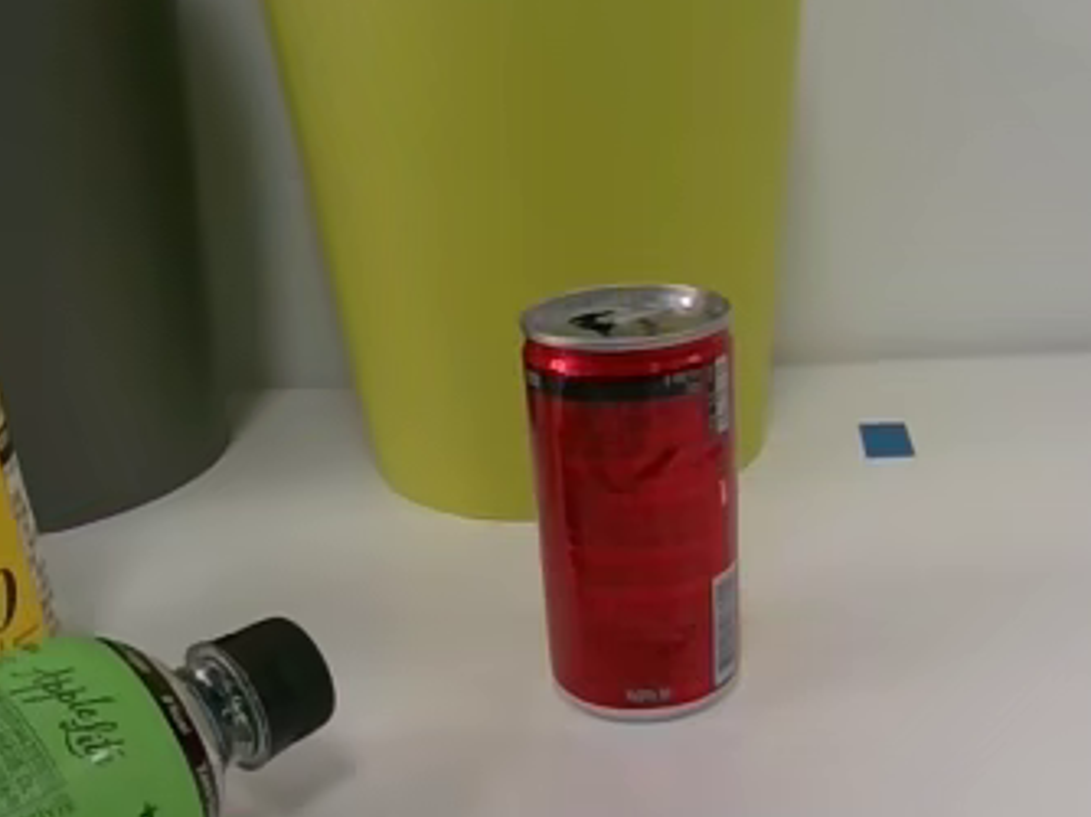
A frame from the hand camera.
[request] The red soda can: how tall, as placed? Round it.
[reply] 4 inches.
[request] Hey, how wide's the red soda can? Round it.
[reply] 2 inches.
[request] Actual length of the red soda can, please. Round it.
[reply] 4 inches.
